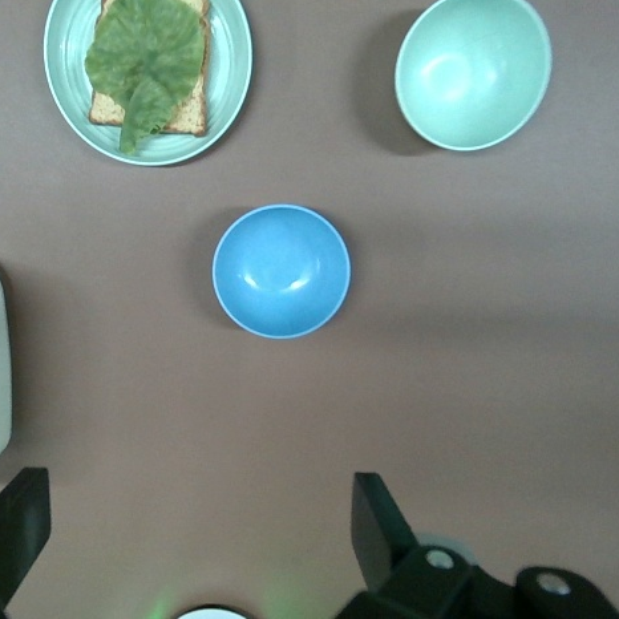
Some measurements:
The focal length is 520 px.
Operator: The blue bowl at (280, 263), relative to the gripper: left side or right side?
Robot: right
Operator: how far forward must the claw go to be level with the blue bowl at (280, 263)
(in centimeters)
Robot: 39.8 cm
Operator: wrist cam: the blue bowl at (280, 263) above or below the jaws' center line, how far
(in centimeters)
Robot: 7.3 cm up
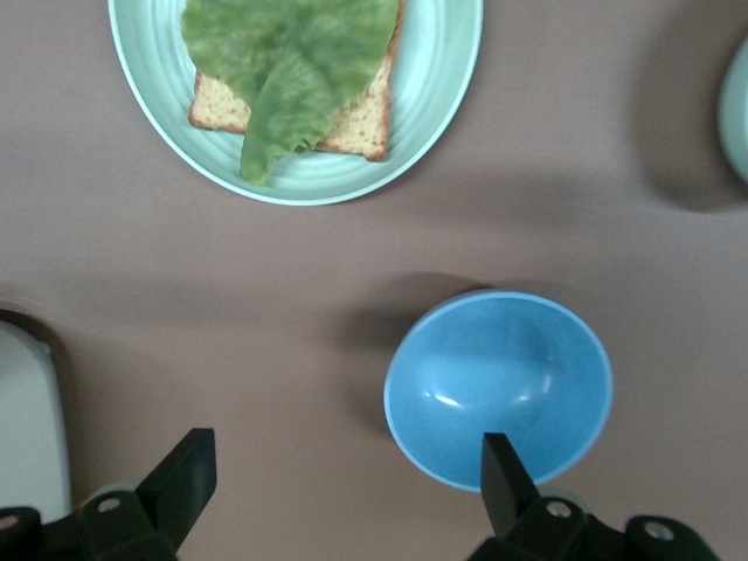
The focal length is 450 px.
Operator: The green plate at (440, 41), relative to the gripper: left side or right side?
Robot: right
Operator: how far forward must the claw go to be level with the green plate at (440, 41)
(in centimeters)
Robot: 10.9 cm
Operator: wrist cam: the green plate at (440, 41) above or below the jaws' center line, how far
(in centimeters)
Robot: 19.2 cm up
